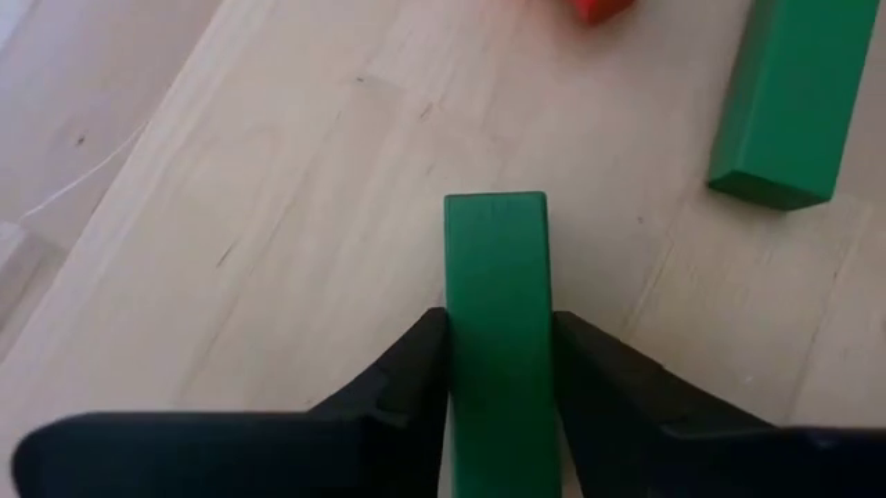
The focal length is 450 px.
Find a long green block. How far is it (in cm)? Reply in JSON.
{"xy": [505, 462], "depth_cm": 8.8}
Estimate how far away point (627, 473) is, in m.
0.066
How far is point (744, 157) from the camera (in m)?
0.101
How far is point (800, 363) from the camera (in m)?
0.109
